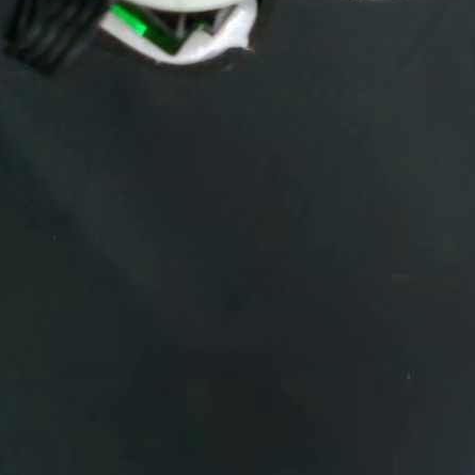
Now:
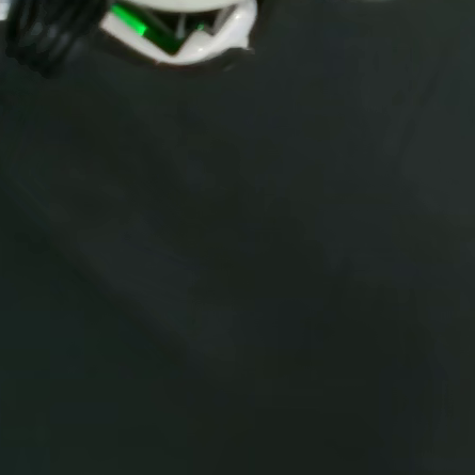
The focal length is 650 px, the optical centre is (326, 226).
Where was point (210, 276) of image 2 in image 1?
[164, 202]
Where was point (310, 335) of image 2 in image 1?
[254, 277]
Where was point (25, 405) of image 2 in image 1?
out of view
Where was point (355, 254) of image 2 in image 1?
[313, 204]
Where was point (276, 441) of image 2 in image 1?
[205, 376]
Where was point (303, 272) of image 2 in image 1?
[258, 214]
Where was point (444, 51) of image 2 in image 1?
[434, 14]
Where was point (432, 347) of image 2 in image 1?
[370, 307]
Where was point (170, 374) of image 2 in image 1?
[107, 294]
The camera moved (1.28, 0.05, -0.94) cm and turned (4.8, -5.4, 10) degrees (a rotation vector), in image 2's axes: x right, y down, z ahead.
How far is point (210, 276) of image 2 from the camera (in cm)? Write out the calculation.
In image 1: (164, 202)
Lens distortion: small
Corrected for the turn = (164, 202) rotated by (-4.8, 5.4, -10) degrees = (230, 279)
Disparity in x = 230 - 210 = 20 px
Pixels from centre = 230 - 326 = -96 px
Depth = (focal length * move right - pixels from centre * move ahead) / disparity = (650 * 1.28 - (-96) * (-0.94)) / 20 = (832 - 90.24) / 20 = 741.76 / 20 = 37.1 cm
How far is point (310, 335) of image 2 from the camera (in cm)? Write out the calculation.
In image 1: (254, 277)
Lens distortion: small
Corrected for the turn = (254, 277) rotated by (-4.8, 5.4, -10) degrees = (330, 338)
Disparity in x = 330 - 310 = 20 px
Pixels from centre = 330 - 326 = 4 px
Depth = (focal length * move right - pixels from centre * move ahead) / disparity = (650 * 1.28 - 4 * (-0.94)) / 20 = (832 - (-3.76)) / 20 = 835.76 / 20 = 41.8 cm
